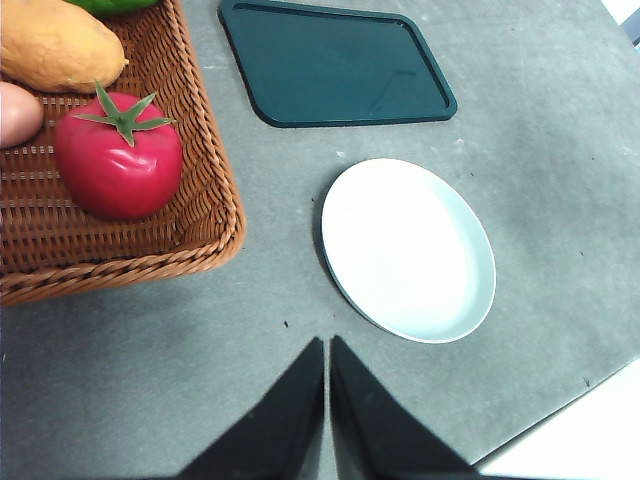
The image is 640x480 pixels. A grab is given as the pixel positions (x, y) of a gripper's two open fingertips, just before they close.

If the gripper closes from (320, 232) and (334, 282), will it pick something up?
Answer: No

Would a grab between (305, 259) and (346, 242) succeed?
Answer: Yes

